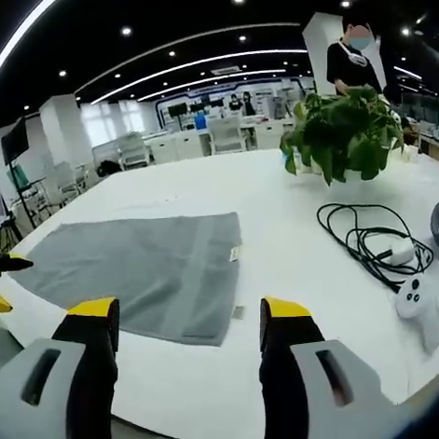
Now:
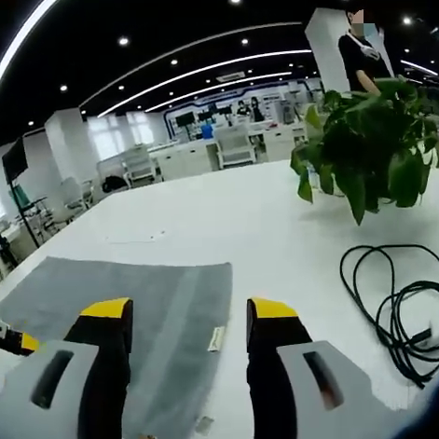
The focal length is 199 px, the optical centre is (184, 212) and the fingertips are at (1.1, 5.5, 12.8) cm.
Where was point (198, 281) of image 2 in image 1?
[213, 224]
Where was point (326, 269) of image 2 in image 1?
[306, 217]
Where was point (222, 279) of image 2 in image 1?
[231, 222]
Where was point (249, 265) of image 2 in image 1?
[250, 215]
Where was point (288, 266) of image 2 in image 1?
[279, 214]
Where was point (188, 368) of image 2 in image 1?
[218, 274]
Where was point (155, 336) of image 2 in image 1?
[186, 258]
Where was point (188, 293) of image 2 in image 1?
[207, 231]
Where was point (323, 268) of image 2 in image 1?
[304, 217]
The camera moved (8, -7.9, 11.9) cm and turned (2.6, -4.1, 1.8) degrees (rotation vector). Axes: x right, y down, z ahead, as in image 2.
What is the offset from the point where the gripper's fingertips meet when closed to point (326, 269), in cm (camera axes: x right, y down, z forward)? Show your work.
Same point in image 1: (306, 217)
Lens distortion: too large to triangulate
Estimated depth: about 25.8 cm
Right of the camera: about 23.8 cm
Down from the camera: about 9.5 cm
Offset = (right, down, depth) - fingertips = (23.8, 9.5, 25.8) - (1.1, 5.5, 12.8) = (22.7, 4.0, 13.0) cm
Between the fingers? no
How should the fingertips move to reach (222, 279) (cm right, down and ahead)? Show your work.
Same point in image 1: (231, 222)
Lens distortion: too large to triangulate
Estimated depth: about 33.0 cm
Right of the camera: about 6.7 cm
Down from the camera: about 11.8 cm
Offset = (right, down, depth) - fingertips = (6.7, 11.8, 33.0) - (1.1, 5.5, 12.8) = (5.6, 6.3, 20.2) cm
Between the fingers? no
